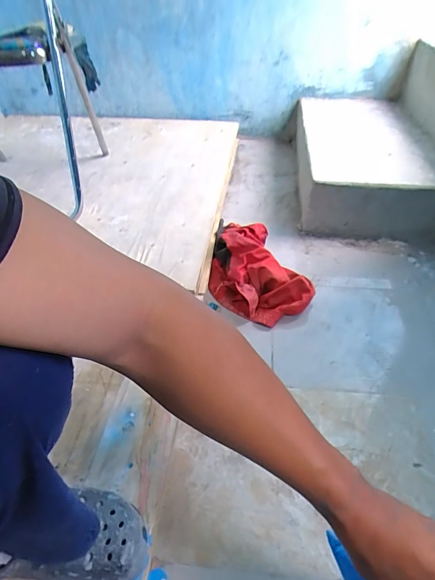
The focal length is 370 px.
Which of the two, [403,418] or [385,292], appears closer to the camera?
[403,418]

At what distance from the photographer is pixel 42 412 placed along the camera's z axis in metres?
0.242

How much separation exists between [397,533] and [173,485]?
1.461 feet

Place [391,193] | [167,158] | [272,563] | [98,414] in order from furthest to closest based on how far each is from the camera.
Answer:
1. [167,158]
2. [391,193]
3. [98,414]
4. [272,563]

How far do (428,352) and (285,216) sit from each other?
2.269 feet

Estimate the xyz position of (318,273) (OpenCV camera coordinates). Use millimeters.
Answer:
(293, -47, 1084)

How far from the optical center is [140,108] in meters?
1.666

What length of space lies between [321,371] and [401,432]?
0.187 metres

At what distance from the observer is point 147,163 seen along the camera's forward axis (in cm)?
138.3

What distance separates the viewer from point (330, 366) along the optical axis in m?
0.828

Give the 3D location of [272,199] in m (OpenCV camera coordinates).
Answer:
(0.199, -0.331, 1.362)

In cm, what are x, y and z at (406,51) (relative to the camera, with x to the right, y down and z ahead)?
(67.4, -84.9, 132.8)

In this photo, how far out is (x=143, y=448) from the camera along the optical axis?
0.611 meters

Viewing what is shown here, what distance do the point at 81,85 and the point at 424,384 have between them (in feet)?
4.034

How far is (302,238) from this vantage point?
1.191m

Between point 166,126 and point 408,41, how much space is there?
0.959 m

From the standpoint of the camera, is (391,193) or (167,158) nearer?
(391,193)

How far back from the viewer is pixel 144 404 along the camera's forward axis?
67.2 cm

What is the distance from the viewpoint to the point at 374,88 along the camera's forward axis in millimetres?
1526

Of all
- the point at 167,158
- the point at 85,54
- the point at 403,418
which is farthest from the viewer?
the point at 167,158

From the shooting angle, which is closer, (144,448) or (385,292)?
(144,448)

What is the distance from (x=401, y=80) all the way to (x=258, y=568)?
5.421ft

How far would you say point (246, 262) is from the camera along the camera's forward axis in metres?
0.960
